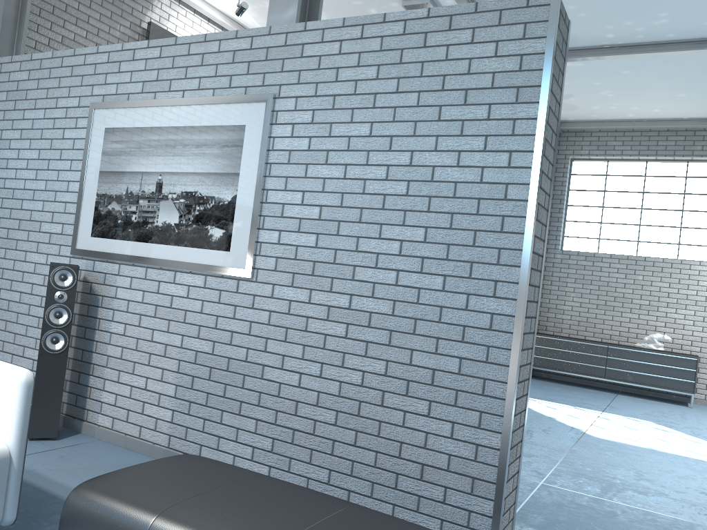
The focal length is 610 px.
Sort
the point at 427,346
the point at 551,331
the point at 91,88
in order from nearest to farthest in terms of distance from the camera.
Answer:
the point at 427,346 < the point at 91,88 < the point at 551,331

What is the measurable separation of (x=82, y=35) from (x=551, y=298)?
736 cm

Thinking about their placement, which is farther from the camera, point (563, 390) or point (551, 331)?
point (551, 331)

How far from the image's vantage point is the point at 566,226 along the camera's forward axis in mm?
9789

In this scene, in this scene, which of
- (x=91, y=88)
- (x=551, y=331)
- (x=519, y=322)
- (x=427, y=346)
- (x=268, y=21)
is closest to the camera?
(x=519, y=322)

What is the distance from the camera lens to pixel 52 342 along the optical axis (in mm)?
3615

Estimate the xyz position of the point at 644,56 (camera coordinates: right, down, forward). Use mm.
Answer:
(3085, -2214, 6491)

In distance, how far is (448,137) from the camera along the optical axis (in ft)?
9.32

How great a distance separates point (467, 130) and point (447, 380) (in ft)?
3.75

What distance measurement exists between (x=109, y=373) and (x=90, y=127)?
5.27 ft

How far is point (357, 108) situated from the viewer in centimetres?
309

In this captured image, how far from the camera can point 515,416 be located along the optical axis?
8.79 ft

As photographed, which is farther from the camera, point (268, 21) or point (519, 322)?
point (268, 21)

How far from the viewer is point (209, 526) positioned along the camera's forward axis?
1919 mm

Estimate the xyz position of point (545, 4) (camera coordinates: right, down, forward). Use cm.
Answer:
(84, -114, 267)

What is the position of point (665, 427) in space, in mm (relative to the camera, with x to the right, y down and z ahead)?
(3299, 1721, 6481)

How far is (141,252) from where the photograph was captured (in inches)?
146

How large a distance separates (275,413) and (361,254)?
3.11 ft

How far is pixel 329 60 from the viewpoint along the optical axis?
3187 mm

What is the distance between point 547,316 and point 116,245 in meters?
7.43

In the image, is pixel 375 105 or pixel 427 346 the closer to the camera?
pixel 427 346

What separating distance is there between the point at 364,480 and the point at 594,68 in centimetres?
621

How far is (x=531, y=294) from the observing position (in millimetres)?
2740
